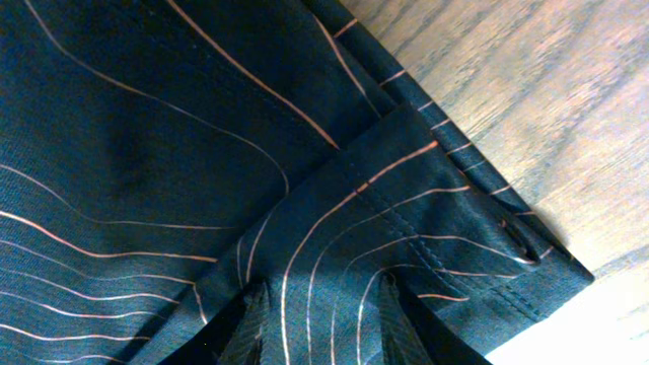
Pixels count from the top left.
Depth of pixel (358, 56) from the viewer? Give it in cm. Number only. 7.5
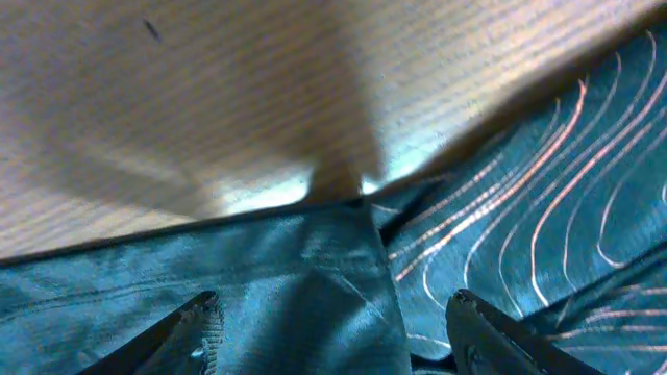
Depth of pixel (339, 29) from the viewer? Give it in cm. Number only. 9.9
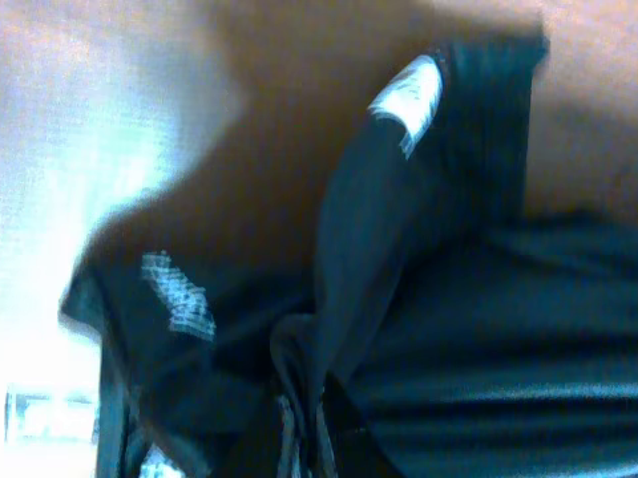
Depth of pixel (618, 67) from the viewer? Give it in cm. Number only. 18.5
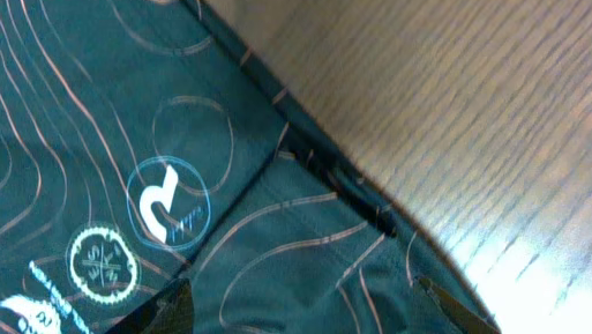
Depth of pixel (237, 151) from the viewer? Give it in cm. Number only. 16.7
